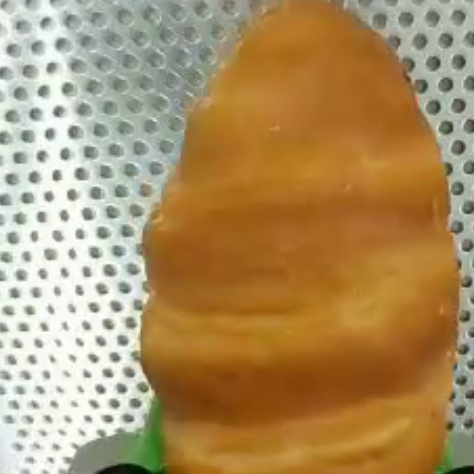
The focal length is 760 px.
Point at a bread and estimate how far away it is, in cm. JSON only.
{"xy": [300, 256], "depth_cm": 9.9}
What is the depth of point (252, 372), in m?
0.098
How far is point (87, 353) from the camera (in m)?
0.265
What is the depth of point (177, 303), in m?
0.103
